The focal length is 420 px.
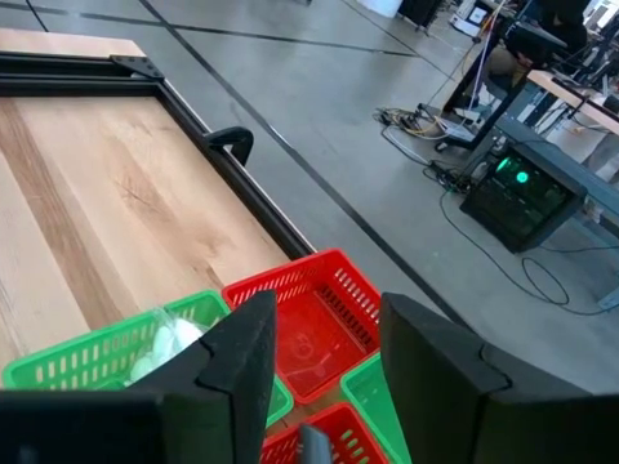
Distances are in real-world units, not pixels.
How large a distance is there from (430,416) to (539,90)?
10.718 ft

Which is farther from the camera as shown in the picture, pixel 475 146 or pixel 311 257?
pixel 475 146

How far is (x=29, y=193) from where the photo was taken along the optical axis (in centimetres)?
40.2

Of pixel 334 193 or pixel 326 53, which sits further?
pixel 326 53

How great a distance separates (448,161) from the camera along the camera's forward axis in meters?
3.360

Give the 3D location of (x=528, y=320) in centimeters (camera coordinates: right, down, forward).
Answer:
(113.1, 45.8, 222.3)

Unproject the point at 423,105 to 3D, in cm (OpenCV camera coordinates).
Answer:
(104.0, -116.4, 389.9)

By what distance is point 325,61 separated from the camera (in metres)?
4.041

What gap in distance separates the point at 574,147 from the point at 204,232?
10.099 ft

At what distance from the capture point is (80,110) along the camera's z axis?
1.735ft

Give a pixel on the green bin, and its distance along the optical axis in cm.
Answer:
(114, 355), 29.5 cm

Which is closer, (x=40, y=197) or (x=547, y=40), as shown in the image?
(x=40, y=197)

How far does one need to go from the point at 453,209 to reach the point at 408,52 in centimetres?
333.5

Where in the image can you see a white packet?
[172,347]

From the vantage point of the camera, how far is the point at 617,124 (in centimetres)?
226.8

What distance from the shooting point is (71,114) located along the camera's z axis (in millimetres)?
515

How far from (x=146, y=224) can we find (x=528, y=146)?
109.73 inches

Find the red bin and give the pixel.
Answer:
(319,316)

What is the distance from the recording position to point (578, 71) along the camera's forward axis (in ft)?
8.947

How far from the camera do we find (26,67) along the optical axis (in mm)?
523
